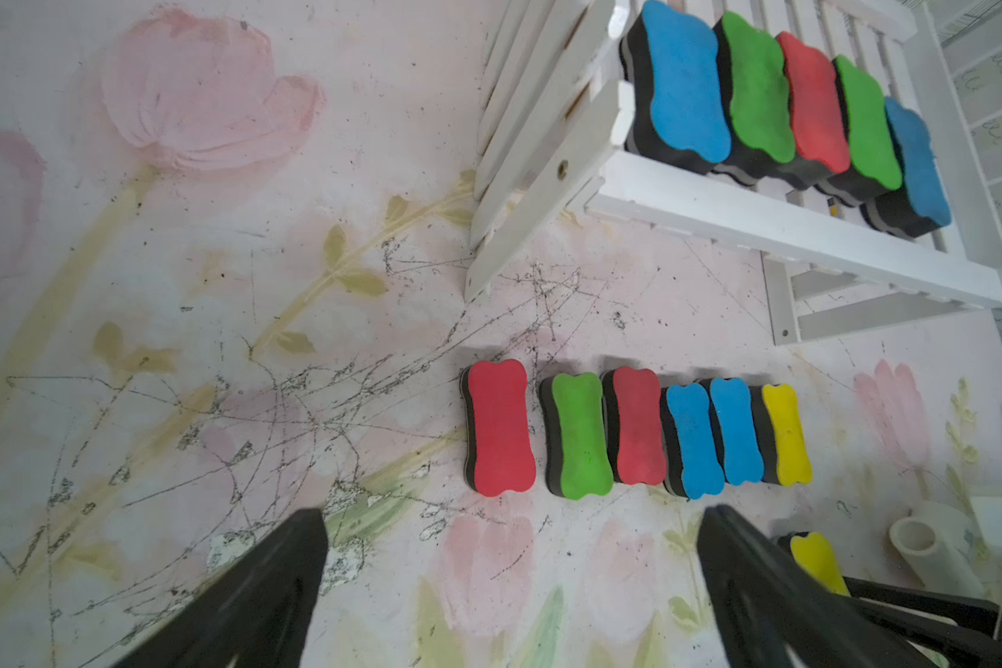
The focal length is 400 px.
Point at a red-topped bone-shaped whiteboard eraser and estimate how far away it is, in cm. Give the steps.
Pixel: (494, 384)
Edges: (468, 430), (527, 426)
Size in pixels = √((527 − 468)² + (430 − 426)²) = 59 px
True size ≈ 3.5 cm
Depth = focal length × true size / size in pixels = 400 × 3.5 / 59 = 23.7 cm
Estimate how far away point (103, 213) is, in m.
0.21
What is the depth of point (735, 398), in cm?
30.0
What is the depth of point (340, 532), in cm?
20.8
